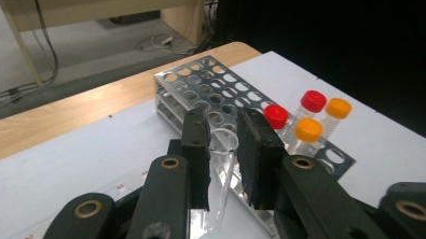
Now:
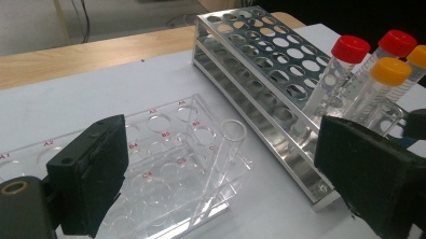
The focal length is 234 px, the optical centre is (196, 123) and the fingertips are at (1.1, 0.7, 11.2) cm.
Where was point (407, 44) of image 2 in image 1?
[319, 104]
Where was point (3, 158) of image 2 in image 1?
out of view
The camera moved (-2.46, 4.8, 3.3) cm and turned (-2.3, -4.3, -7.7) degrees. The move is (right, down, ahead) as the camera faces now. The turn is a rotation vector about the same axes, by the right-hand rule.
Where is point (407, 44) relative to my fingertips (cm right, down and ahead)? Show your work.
Same point in image 1: (319, 104)
Lens distortion: small
Corrected for the turn = (319, 104) rotated by (2.3, 4.3, 7.7) degrees = (345, 112)
Shift in y = 112 − 44 = 68 px
Pixels from centre = 112 − 123 = -11 px
Depth = (focal length × move down − pixels from centre × move ahead) / shift = (234 × 4.8 − (-11) × 3.3) / 68 = (1123.2 − (-36.3)) / 68 = 1159.5 / 68 = 17.1 cm
Right of the camera = (x − centre x) × depth / focal length = (407 − 196) × 17.1 / 234 = 15.4 cm
Down from the camera = (y − centre y) × depth / focal length = (44 − 123) × 17.1 / 234 = -5.8 cm
From the fingertips = (right, down, depth) − fingertips = (15.4, -5.8, 17.1) − (1.1, 0.7, 11.2) = (14.3, -6.5, 5.9) cm
Would closing now pinch that exact spot? no
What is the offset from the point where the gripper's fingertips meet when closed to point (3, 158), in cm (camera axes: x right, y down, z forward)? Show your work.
Same point in image 1: out of view, so can't triangulate
Depth by eye ≈ 13.9 cm
Right of the camera = (x − centre x) × depth / focal length = (3 − 196) × 13.9 / 234 = -11.5 cm
Down from the camera = (y − centre y) × depth / focal length = (158 − 123) × 13.9 / 234 = 2.1 cm
From the fingertips = (right, down, depth) − fingertips = (-11.5, 2.1, 13.9) − (1.1, 0.7, 11.2) = (-12.6, 1.4, 2.7) cm
Would closing now pinch that exact spot? no
